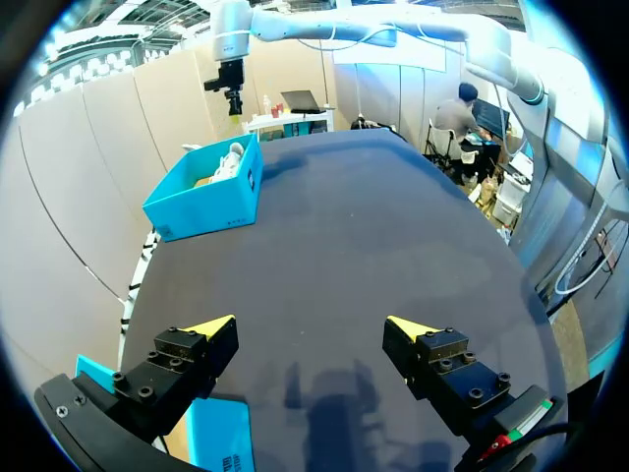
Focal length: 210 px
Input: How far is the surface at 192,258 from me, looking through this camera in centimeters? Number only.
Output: 45.7
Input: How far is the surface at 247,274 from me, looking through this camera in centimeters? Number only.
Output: 40.7
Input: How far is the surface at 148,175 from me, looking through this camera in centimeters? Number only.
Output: 170.4
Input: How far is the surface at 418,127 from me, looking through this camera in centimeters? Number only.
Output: 188.2
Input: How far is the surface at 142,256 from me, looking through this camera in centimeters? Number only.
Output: 156.7
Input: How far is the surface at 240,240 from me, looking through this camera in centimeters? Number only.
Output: 47.9
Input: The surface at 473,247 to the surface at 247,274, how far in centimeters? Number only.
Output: 51.4
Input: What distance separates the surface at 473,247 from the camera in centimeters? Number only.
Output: 38.1
